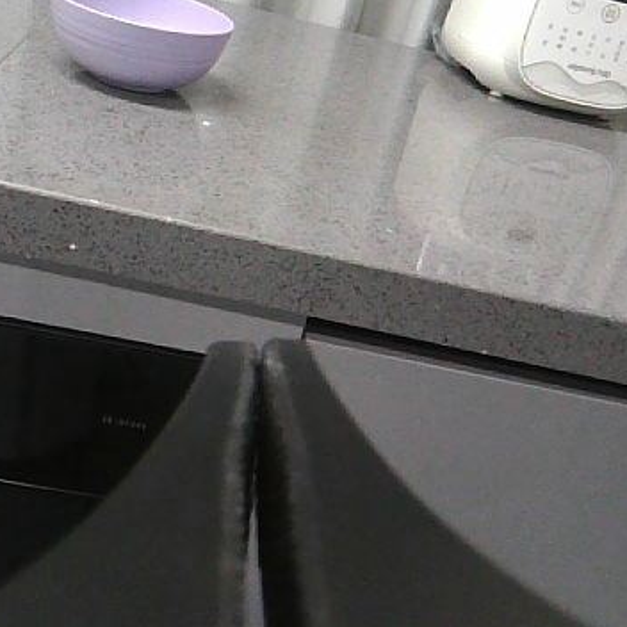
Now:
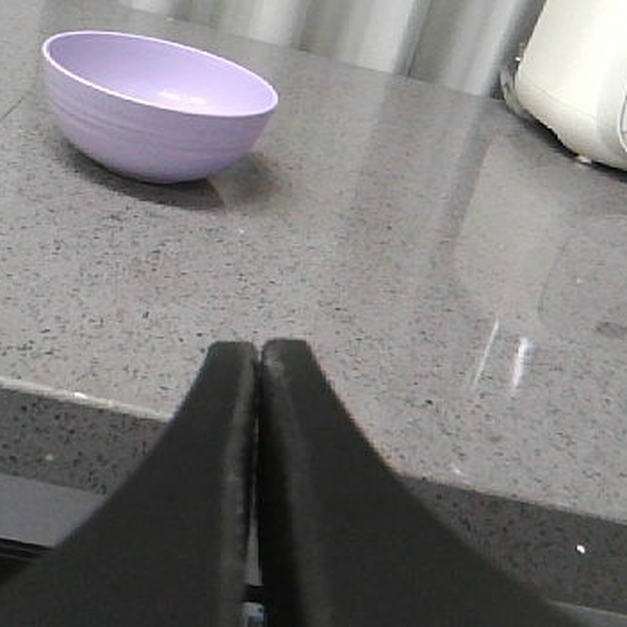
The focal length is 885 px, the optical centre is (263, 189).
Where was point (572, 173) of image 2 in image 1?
[486, 105]
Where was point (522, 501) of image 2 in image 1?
[397, 273]
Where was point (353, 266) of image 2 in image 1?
[292, 148]
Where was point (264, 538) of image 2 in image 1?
on the gripper
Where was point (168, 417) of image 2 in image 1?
[154, 216]
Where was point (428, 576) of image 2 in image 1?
on the gripper
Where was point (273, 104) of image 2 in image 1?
[230, 28]
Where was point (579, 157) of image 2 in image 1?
[491, 92]
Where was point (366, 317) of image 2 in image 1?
[298, 176]
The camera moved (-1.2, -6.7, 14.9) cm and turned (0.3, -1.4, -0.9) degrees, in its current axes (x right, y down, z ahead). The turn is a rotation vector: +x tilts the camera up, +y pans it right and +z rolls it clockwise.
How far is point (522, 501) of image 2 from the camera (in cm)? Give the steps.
Same point in image 1: (397, 273)
Lens distortion: small
With the camera's turn undone = (397, 273) rotated by (-0.3, 1.4, 0.9) degrees = (418, 280)
Disparity in y = 280 − 501 = -221 px
Pixels from centre = 280 − 189 = 91 px
Depth = (focal length × move down − pixels from centre × move ahead) ÷ disparity = (885 × (-6.7) − 91 × 14.9) ÷ (-221) = (-5929.5 − 1355.9) ÷ (-221) = -7285.4 ÷ (-221) = 33.0 cm
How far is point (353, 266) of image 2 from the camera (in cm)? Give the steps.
Same point in image 1: (292, 148)
Lens distortion: small
With the camera's turn undone = (292, 148) rotated by (-0.3, 1.4, 0.9) degrees = (314, 153)
Disparity in y = 153 − 266 = -113 px
Pixels from centre = 153 − 189 = -36 px
Depth = (focal length × move down − pixels from centre × move ahead) ÷ disparity = (885 × (-6.7) − (-36) × 14.9) ÷ (-113) = (-5929.5 − (-536.4)) ÷ (-113) = -5393.1 ÷ (-113) = 47.7 cm
